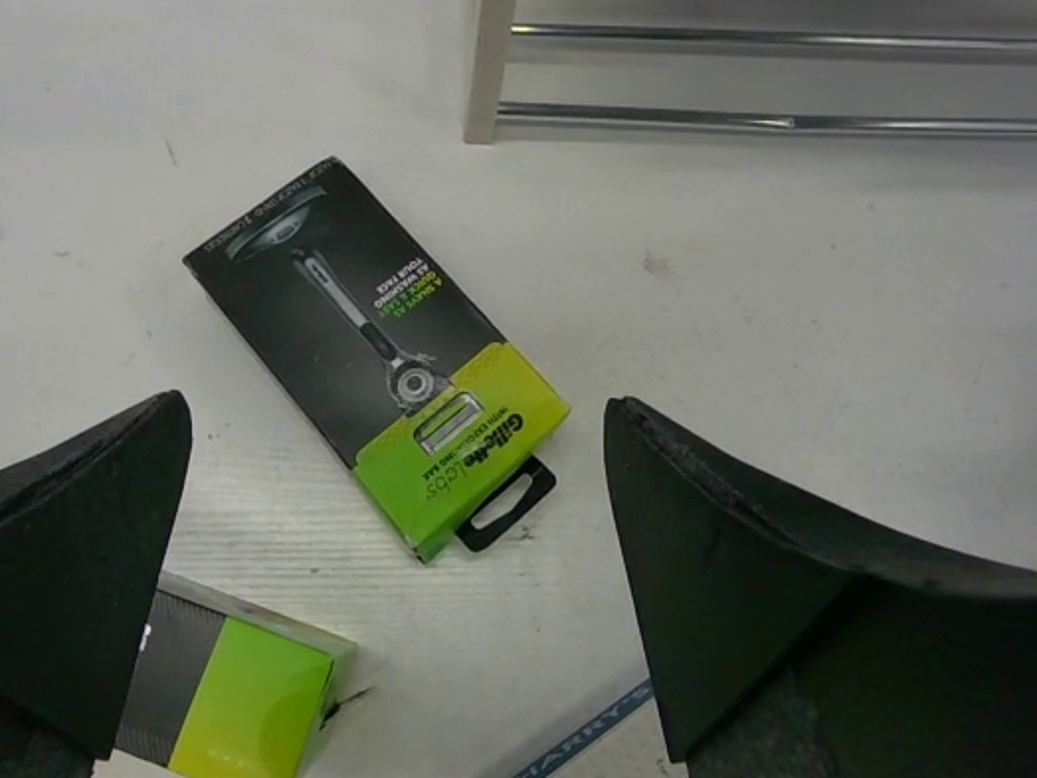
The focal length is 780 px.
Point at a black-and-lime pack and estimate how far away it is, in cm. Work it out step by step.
Position in the image: (400, 371)
Endpoints: (268, 200), (520, 516)
Apparent span = √((520 - 268)² + (516 - 200)²) = 404 px
Real span ≈ 19.9 cm
Depth = focal length · real span / apparent span = 780 · 19.9 / 404 = 38.4 cm
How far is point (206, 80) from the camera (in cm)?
48.8
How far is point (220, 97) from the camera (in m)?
0.483
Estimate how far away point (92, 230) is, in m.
0.450
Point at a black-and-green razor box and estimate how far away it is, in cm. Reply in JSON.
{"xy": [238, 681], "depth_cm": 28.0}
